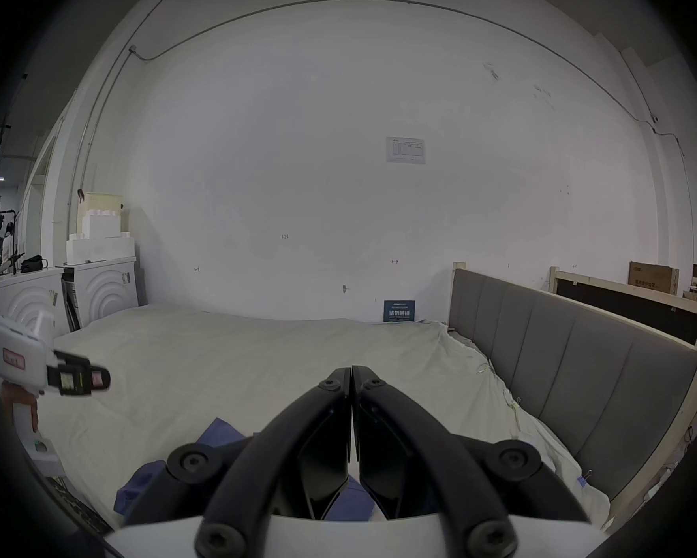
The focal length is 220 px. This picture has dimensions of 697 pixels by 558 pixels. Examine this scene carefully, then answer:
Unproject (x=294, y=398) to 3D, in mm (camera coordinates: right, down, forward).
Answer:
(-152, 331, 553)

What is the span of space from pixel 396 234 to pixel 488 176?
703mm

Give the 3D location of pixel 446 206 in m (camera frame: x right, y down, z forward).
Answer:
(0.553, -0.406, 1.140)

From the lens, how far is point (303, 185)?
1.163 metres

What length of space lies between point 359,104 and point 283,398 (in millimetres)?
1479

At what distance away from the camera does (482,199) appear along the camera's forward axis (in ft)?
3.669

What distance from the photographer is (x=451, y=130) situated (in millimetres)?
1062

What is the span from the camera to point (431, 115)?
3.457ft

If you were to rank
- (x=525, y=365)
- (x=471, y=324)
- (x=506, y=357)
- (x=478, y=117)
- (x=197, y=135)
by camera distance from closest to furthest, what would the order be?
(x=525, y=365), (x=506, y=357), (x=471, y=324), (x=478, y=117), (x=197, y=135)

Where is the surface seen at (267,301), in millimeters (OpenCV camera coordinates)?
(-474, 135, 1266)

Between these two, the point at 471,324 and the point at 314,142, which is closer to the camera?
the point at 471,324

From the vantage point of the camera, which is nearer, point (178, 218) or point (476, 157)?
point (476, 157)

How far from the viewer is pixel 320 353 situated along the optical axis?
82.5cm

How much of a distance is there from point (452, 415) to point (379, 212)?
1.006m

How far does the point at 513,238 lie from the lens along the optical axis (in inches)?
44.81

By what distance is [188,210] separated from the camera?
1.214 meters

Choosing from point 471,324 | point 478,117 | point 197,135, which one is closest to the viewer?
point 471,324

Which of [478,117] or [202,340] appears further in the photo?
[478,117]

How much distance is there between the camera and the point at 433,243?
1176 millimetres

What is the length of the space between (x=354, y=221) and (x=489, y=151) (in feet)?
3.218

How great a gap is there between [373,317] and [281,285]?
0.551 meters

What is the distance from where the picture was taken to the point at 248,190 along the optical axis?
3.870 feet

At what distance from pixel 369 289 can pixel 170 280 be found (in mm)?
1408
